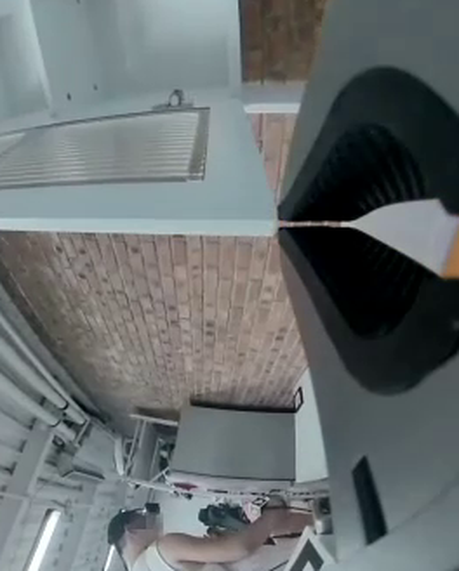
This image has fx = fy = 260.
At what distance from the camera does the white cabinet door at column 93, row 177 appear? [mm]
182 millimetres
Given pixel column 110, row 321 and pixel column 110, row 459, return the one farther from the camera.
pixel column 110, row 459
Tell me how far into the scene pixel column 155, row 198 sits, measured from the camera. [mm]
164 millimetres
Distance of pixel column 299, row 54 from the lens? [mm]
505 millimetres
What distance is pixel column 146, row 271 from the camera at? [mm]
1041 millimetres
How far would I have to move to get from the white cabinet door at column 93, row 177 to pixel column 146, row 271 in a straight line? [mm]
889 millimetres
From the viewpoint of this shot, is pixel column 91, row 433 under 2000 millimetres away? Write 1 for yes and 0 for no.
0
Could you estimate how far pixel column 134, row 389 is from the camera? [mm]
2087 millimetres
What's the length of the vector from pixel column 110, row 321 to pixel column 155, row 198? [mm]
1339 millimetres
